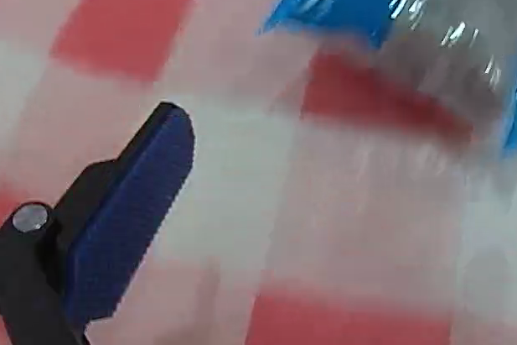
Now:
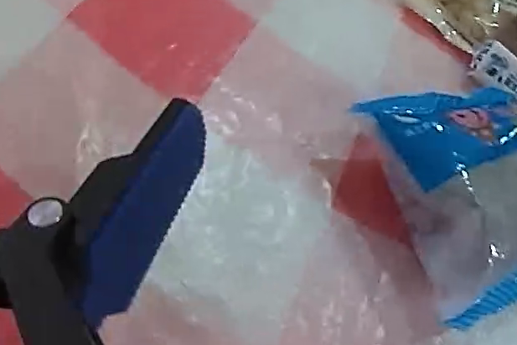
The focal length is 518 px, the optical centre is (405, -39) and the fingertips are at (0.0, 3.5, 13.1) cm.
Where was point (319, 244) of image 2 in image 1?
[300, 161]
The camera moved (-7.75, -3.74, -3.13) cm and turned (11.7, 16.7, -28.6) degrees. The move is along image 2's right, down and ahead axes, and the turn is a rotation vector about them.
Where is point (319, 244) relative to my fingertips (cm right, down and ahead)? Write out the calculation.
In image 1: (300, 161)
Lens distortion: significant, but it mostly cancels in the depth
Corrected for the turn = (300, 161) rotated by (-11.7, -16.7, 28.6) degrees = (-28, 191)
Disparity in x = -28 - 319 = -347 px
Pixels from centre = -28 - 405 = -433 px
Depth = (focal length * move right - pixels from centre * move ahead) / disparity = (518 * (-7.75) - (-433) * (-3.13)) / (-347) = (-4014.5 - 1355.29) / (-347) = -5369.79 / (-347) = 15.5 cm
Right of the camera ≈ -2.9 cm
Down from the camera ≈ 9.6 cm
Offset = (right, down, depth) - fingertips = (-2.9, 9.6, 15.5) - (0.0, 3.5, 13.1) = (-2.9, 6.1, 2.4) cm
Would closing now pinch that exact spot? no
